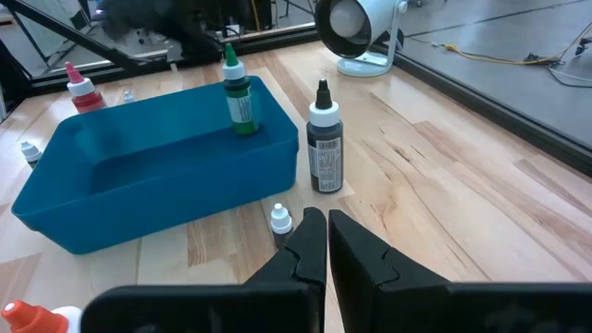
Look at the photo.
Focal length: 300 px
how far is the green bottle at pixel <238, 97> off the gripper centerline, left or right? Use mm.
87 millimetres left
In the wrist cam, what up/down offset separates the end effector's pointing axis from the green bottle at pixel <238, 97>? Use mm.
4 millimetres up
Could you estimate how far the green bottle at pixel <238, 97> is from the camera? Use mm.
388 millimetres
